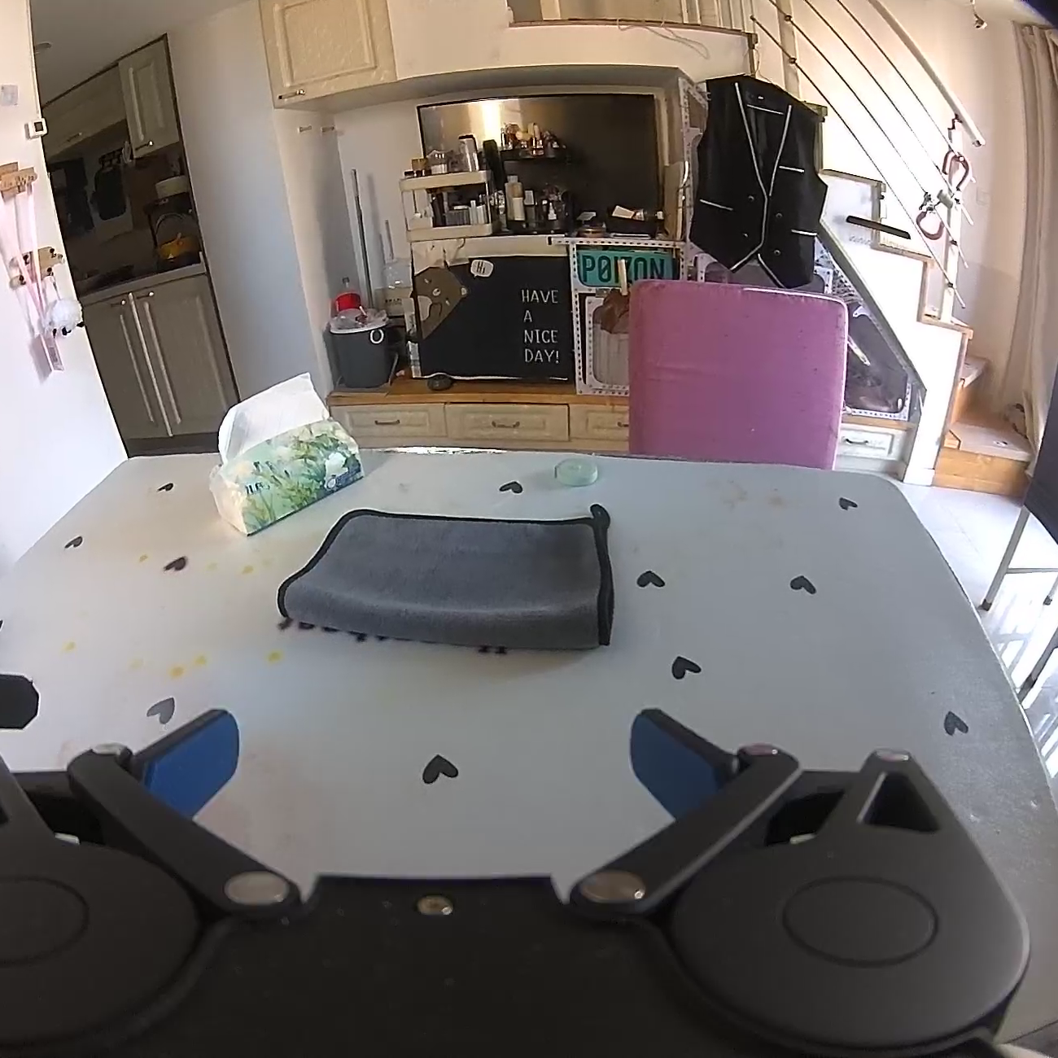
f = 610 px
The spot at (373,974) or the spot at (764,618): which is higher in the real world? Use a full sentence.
Of the spot at (373,974) and the spot at (764,618), the spot at (373,974) is higher.

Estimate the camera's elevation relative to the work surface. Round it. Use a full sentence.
The camera is 36cm above the work surface.

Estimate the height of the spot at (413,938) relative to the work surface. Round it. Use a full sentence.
Relative to the work surface, the height of the spot at (413,938) is 31cm.

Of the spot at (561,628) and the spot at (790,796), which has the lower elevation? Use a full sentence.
Of the spot at (561,628) and the spot at (790,796), the spot at (561,628) is lower.

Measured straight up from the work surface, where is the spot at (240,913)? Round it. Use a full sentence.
Measured up from the work surface, the spot at (240,913) is at 31cm.

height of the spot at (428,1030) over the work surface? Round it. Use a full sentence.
The spot at (428,1030) is 31cm above the work surface.

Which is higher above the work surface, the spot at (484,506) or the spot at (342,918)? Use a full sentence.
The one that's higher is the spot at (342,918).

